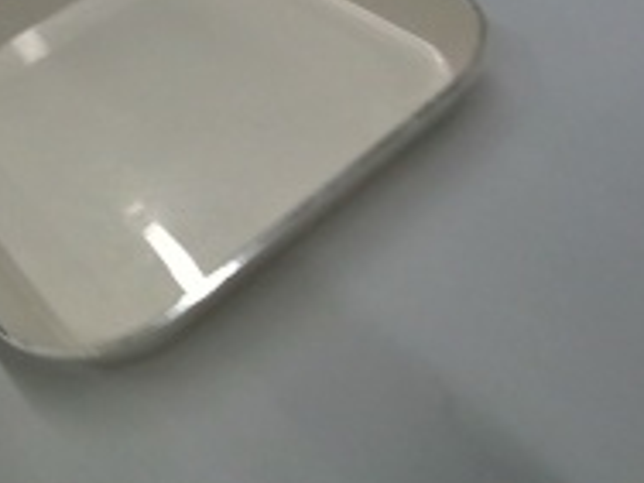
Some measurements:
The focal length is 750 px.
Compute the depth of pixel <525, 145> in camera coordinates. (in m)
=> Roughly 0.20 metres
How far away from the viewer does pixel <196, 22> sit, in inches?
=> Roughly 9 inches
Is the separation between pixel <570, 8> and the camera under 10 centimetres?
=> No
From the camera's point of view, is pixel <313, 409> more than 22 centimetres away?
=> No
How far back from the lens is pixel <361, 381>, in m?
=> Roughly 0.16 metres
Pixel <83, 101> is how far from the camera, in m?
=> Roughly 0.22 metres
